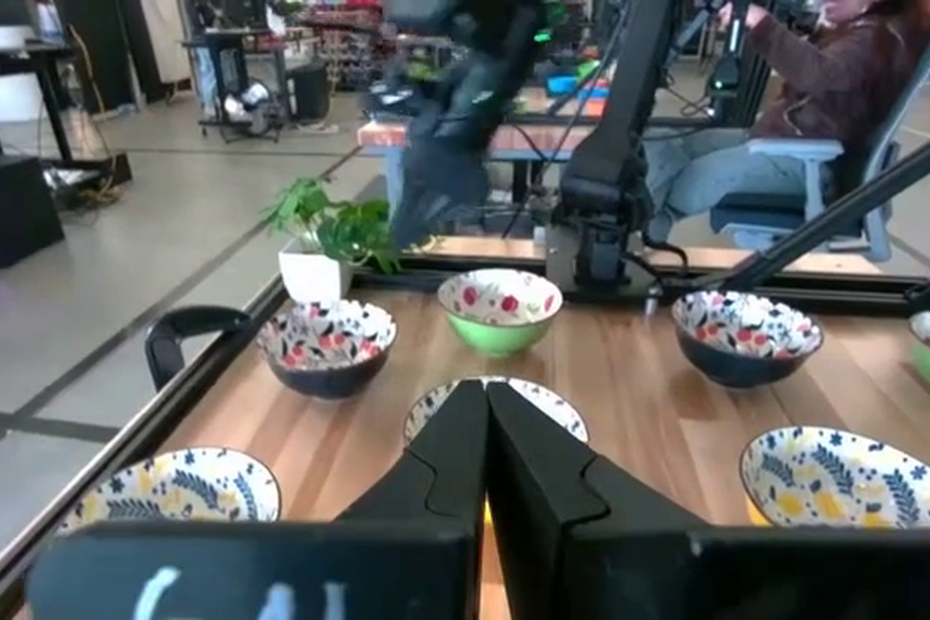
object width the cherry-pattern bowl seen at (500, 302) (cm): 10.8
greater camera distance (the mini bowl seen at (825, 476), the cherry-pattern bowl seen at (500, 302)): cherry-pattern bowl
